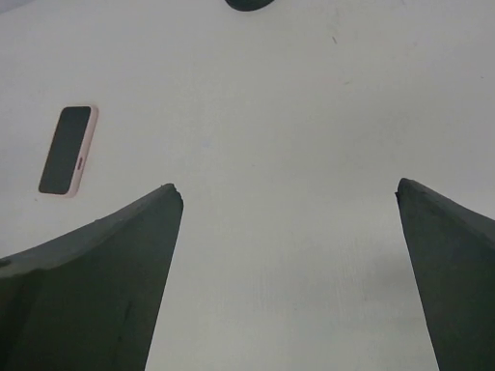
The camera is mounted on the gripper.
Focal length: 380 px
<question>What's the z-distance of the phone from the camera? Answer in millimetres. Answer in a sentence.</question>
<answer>The estimated depth of the phone from the camera is 583 mm.</answer>
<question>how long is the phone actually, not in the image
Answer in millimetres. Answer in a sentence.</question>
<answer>Lengthwise, the phone comes in at around 145 mm.</answer>
